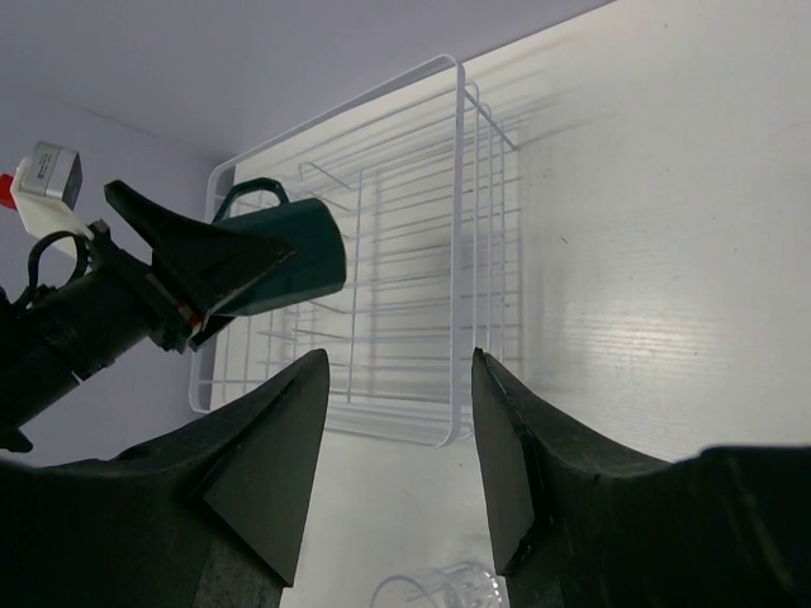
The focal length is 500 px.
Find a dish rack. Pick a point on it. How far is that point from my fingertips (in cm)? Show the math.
Where the fingertips would meet: at (397, 363), depth ≈ 14.9 cm
Dish rack: at (409, 164), depth ≈ 56.9 cm
Ahead = object depth − fingertip depth = 56.9 − 14.9 = 42.0 cm
Right of the fingertips ≈ -0.1 cm
Down from the fingertips ≈ -17.6 cm
Total distance = √(ahead² + right² + down²) = √(42.0² + (-0.1)² + (-17.6)²) = 45.5 cm
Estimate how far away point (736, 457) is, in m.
0.033
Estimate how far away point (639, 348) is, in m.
0.381
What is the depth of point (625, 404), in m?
0.382
